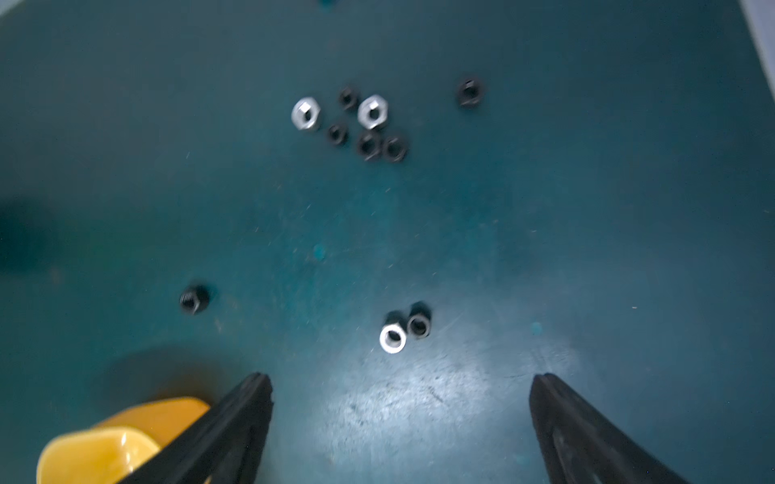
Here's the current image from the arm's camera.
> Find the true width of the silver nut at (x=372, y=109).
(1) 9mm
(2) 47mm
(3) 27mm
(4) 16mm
3
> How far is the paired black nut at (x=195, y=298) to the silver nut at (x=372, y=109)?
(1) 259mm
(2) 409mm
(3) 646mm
1
